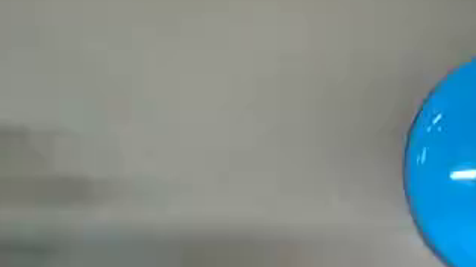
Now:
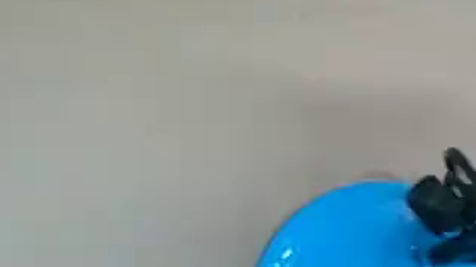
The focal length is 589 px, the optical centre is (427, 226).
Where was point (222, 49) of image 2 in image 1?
out of view
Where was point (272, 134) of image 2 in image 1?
[424, 6]
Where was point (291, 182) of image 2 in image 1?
[442, 51]
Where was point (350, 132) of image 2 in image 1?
out of view
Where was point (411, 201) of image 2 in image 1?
out of view
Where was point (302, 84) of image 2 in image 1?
out of view
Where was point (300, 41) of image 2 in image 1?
out of view
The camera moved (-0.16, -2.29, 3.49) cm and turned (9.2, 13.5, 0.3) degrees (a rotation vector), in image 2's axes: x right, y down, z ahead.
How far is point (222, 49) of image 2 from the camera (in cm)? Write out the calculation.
In image 1: out of view, so can't triangulate
Depth by eye ≈ 30.4 cm
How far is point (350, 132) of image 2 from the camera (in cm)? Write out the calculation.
In image 1: out of view, so can't triangulate
Depth by eye ≈ 32.0 cm
